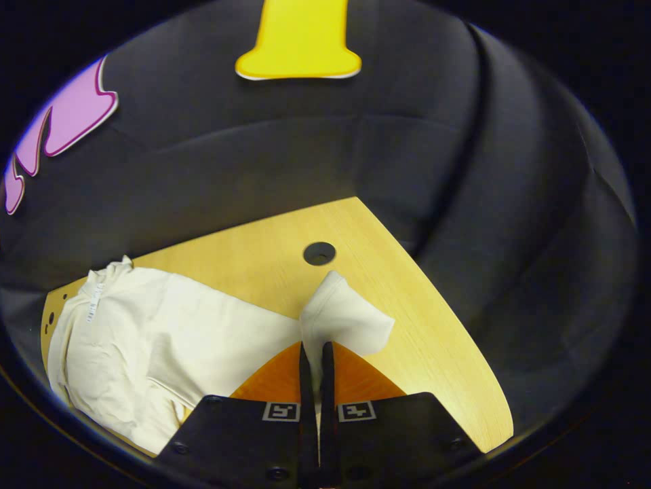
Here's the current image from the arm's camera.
1. Which is the more faraway one, pixel (x=280, y=381) or the worktop at (x=417, y=325)? Don't guess: give "null" if it isn't shown.
The worktop at (x=417, y=325)
2. For pixel (x=405, y=367) and pixel (x=174, y=287), which is farther from the camera?
Pixel (x=174, y=287)
3. Can you see whether pixel (x=386, y=288) or pixel (x=204, y=108) is farther from the camera?
Pixel (x=386, y=288)
